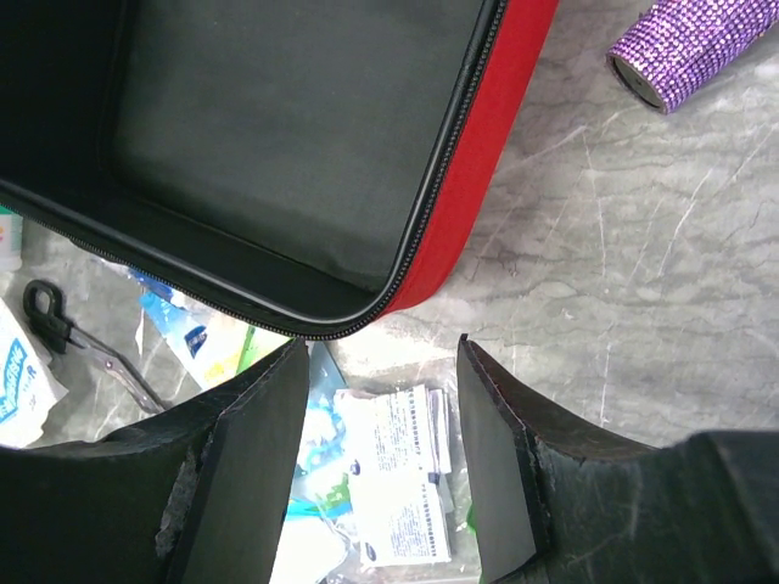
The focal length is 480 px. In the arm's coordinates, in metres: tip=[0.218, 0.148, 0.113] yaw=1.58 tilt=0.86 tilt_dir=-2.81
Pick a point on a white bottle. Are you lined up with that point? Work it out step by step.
White bottle: pixel (9, 254)
Spot straight below the gripper: (462, 311)
Offset right in the image: about -0.339 m
Offset up in the image: about 0.030 m
Image right, in the arm's axes = (cos(yaw), sin(yaw)) = (cos(1.58), sin(1.58)) = (-0.009, 1.000)
Image up, in the arm's axes = (-sin(yaw), cos(yaw)) = (-1.000, -0.009)
Move = offset right * image right + offset up * image up = -0.339 * (-0.009, 1.000) + 0.030 * (-1.000, -0.009) = (-0.027, -0.339) m
Goal = tip + move = (0.218, 0.148) + (-0.027, -0.339) = (0.191, -0.191) m
Distance to move = sqrt((-0.027)^2 + (-0.339)^2) = 0.340 m
Lined up (within 0.02 m)? 0.340 >= 0.02, so no
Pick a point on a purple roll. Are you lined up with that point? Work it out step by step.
Purple roll: pixel (683, 41)
Spot straight below the gripper: (462, 311)
Offset right in the image: about 0.091 m
Offset up in the image: about 0.106 m
Image right, in the arm's axes = (cos(yaw), sin(yaw)) = (cos(1.58), sin(1.58)) = (-0.009, 1.000)
Image up, in the arm's axes = (-sin(yaw), cos(yaw)) = (-1.000, -0.009)
Move = offset right * image right + offset up * image up = 0.091 * (-0.009, 1.000) + 0.106 * (-1.000, -0.009) = (-0.107, 0.090) m
Goal = tip + move = (0.218, 0.148) + (-0.107, 0.090) = (0.111, 0.238) m
Distance to move = sqrt((-0.107)^2 + 0.090^2) = 0.140 m
Lined up (within 0.02 m)? 0.140 >= 0.02, so no
